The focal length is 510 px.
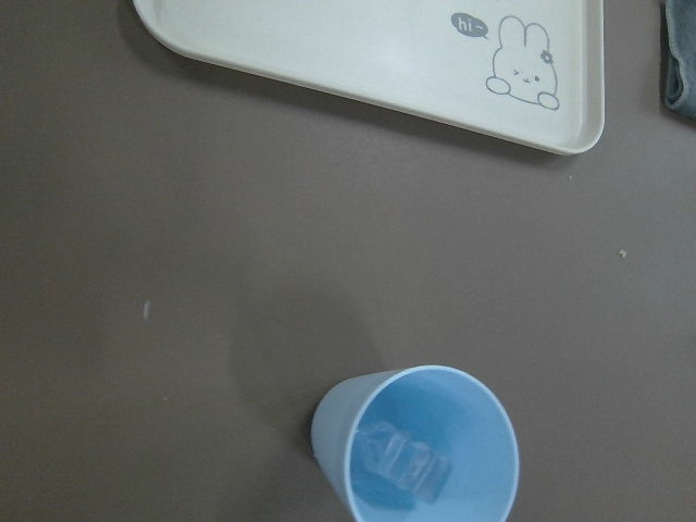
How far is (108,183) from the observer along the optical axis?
0.250 metres

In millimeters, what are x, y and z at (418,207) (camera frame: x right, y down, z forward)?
(42, -34, 307)

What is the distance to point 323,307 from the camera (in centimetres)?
27.8

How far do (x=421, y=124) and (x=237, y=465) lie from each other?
0.730ft

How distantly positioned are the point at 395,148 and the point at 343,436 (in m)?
0.180

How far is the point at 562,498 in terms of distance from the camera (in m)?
0.311

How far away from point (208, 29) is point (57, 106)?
88 millimetres

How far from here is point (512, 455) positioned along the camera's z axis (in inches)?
8.17

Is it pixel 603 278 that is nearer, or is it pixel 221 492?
pixel 221 492

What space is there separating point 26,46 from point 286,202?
0.147m

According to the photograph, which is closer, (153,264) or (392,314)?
(153,264)

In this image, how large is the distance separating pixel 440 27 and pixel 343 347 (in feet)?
0.712

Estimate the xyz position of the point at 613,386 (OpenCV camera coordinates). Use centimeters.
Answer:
(17.7, 8.2, 33.7)

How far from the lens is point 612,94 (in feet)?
1.237

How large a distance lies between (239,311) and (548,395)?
0.655ft

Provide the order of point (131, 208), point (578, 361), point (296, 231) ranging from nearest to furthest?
1. point (131, 208)
2. point (296, 231)
3. point (578, 361)

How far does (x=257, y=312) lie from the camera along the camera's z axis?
26.5cm

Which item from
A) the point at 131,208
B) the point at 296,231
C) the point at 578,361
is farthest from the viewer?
the point at 578,361

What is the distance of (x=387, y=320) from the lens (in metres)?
0.289

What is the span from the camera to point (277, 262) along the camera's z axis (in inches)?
10.74

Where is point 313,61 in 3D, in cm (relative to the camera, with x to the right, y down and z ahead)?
(-2.0, -11.9, 29.6)

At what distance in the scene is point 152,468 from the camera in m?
0.238

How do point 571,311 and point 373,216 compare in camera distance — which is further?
point 571,311
